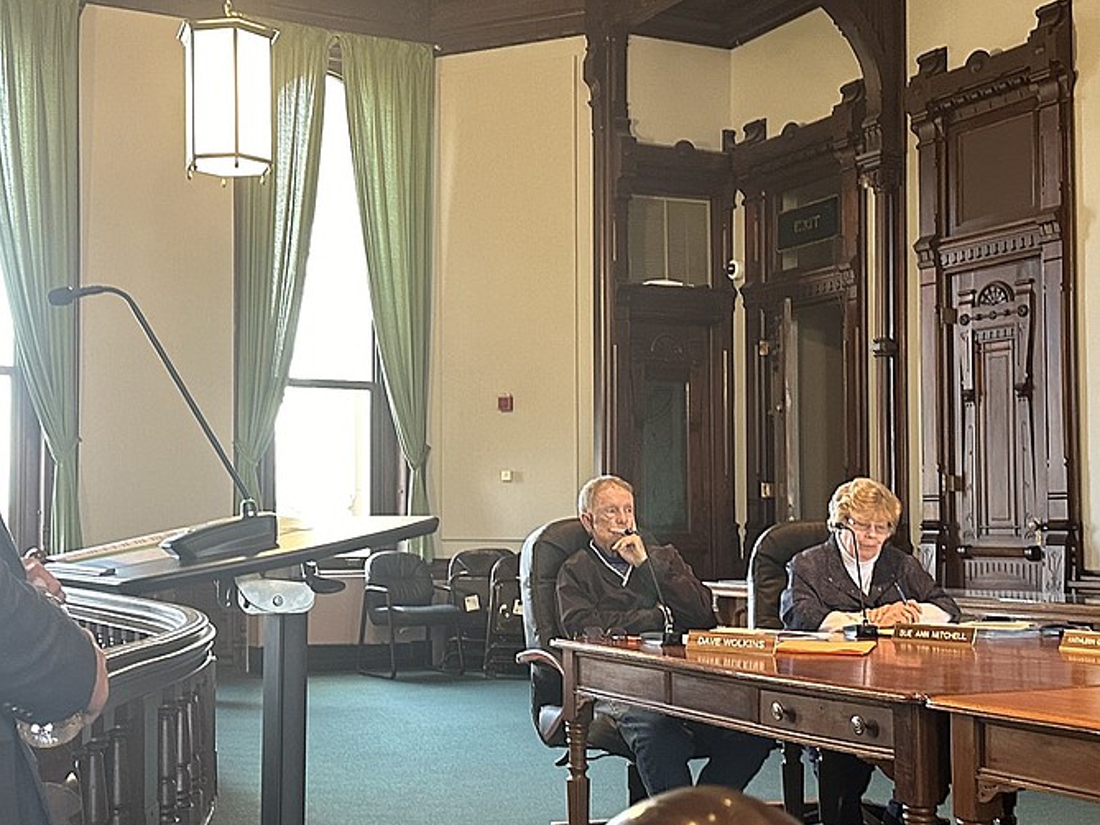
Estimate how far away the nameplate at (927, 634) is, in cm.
422.7
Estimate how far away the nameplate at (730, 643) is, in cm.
412.1
